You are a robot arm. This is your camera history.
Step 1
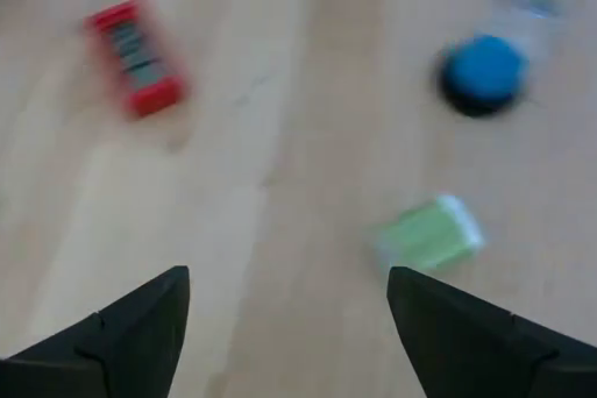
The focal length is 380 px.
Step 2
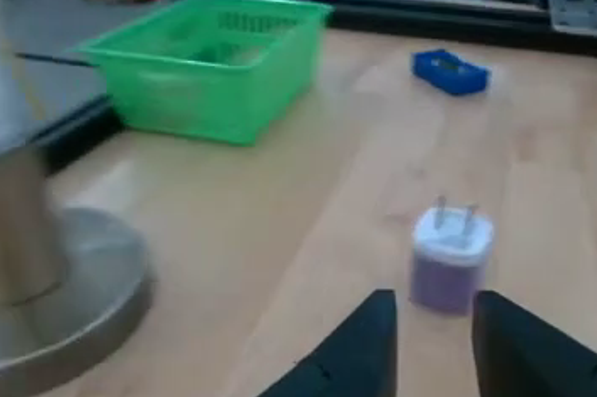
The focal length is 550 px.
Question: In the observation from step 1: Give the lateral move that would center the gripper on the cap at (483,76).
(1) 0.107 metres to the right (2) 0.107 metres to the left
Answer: 1

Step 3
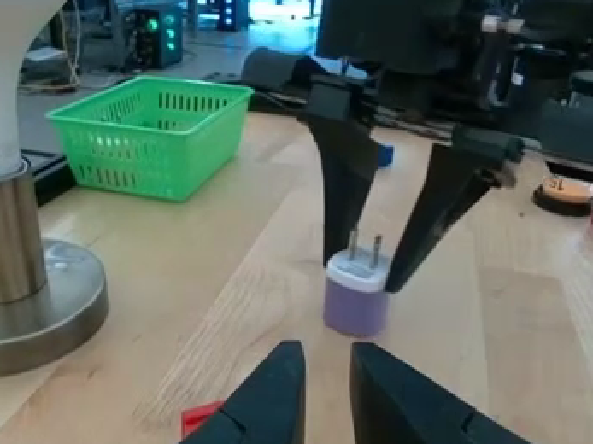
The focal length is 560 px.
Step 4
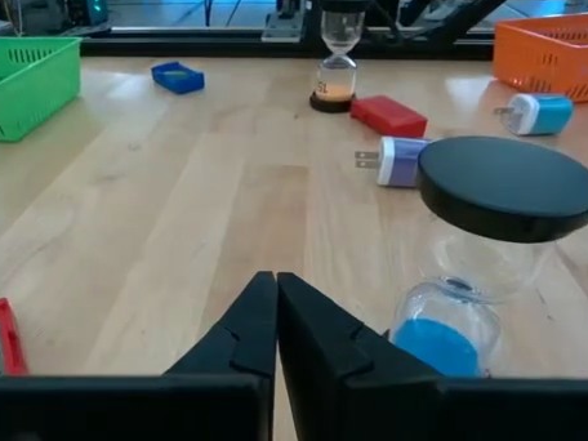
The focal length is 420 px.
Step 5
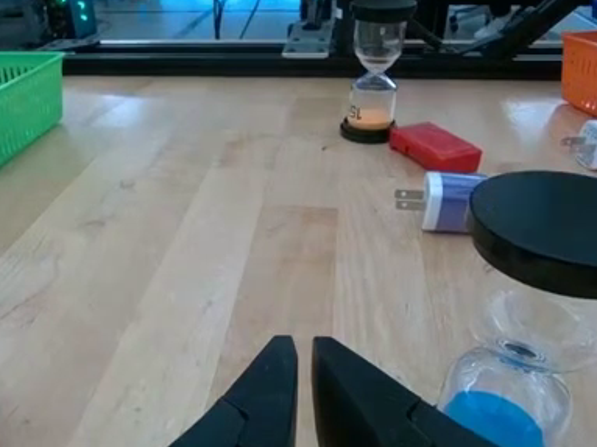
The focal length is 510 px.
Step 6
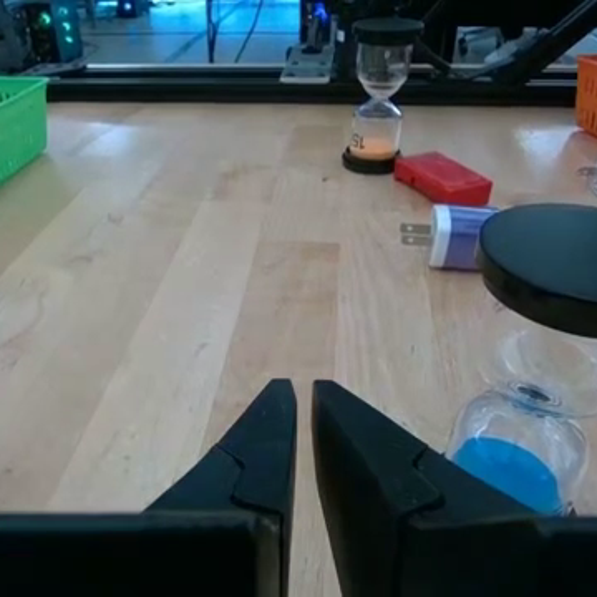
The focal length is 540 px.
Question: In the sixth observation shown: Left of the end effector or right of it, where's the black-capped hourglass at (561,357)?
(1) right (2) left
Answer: 1

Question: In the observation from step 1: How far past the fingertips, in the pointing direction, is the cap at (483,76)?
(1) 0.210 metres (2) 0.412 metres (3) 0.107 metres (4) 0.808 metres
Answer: 3

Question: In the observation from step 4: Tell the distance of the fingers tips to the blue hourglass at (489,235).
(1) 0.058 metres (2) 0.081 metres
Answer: 1

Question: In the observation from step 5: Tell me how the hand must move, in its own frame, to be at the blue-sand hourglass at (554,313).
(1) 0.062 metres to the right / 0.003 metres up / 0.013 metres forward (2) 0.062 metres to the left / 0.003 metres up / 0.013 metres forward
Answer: 1

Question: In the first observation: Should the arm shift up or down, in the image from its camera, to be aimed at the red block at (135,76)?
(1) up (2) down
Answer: 1

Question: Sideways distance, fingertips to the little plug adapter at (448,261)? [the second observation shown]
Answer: 0.016 metres to the right

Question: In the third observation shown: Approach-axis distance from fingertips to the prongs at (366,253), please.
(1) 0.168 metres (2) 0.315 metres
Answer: 1

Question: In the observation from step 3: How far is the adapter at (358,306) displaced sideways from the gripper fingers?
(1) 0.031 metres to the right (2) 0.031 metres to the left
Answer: 1

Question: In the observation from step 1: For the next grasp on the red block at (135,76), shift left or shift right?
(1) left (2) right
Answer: 1

